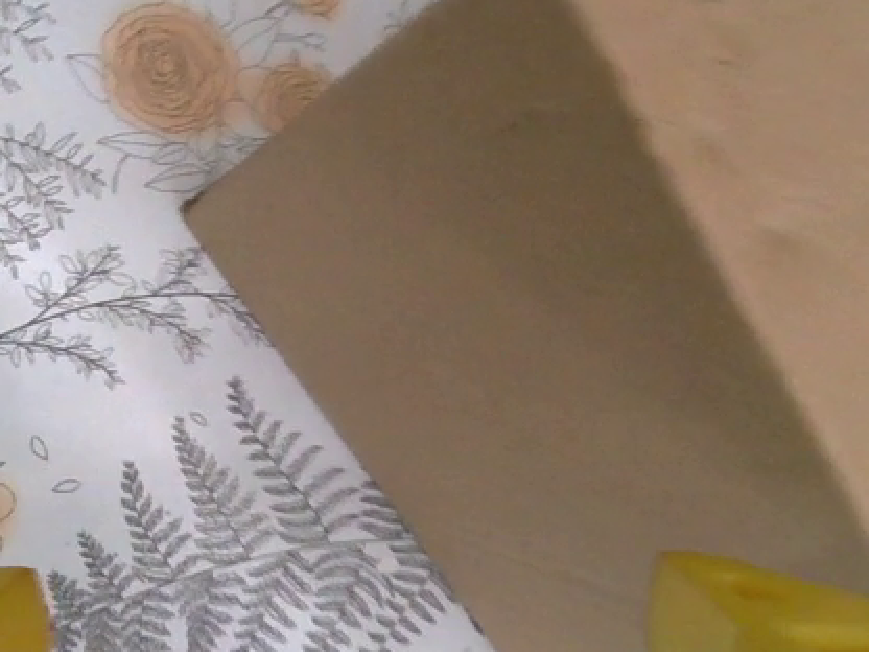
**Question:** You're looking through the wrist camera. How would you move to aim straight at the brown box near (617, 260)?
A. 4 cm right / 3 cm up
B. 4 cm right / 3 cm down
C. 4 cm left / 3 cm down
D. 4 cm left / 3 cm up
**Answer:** A

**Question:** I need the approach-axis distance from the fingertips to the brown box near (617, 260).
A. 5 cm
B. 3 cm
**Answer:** B

